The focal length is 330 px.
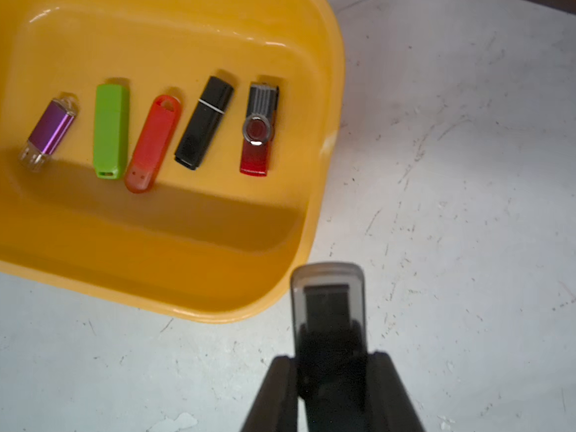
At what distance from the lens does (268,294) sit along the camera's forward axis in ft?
0.528

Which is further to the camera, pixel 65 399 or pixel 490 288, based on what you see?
pixel 65 399

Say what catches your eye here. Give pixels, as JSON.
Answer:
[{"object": "black USB flash drive", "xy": [328, 298]}]

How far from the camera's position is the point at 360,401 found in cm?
7.8

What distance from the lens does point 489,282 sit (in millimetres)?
201

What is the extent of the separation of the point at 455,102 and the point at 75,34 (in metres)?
0.265

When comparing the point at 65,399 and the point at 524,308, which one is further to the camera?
the point at 65,399

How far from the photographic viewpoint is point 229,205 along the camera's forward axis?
9.07 inches

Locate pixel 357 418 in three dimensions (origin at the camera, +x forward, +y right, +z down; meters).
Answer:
(0.074, 0.015, 0.040)

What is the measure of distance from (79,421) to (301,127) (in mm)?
251

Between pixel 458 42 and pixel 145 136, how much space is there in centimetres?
21.1

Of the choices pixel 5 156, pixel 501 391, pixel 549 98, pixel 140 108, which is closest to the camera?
pixel 549 98

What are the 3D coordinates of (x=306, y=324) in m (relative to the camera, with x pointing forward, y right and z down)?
(0.079, 0.005, 0.023)

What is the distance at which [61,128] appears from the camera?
0.245 metres

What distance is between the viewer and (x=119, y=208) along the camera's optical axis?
248 mm

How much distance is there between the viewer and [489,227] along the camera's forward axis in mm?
198

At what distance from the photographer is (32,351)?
276mm

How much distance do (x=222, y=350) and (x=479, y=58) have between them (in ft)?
0.810
